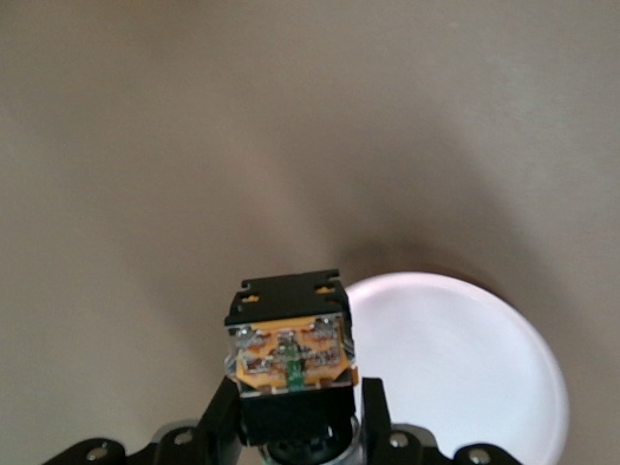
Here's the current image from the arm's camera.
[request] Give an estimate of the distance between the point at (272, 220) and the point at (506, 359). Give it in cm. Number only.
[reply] 19.4
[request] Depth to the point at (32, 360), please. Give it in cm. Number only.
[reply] 46.7
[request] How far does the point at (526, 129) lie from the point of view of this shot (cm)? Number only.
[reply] 28.1
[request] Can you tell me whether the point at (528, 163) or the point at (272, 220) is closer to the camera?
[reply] point at (528, 163)
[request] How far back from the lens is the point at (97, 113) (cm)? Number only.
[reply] 39.4
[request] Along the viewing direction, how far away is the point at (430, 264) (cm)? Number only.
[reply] 31.5
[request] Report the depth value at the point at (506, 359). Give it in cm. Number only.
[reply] 30.1
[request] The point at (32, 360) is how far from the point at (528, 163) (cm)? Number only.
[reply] 48.6
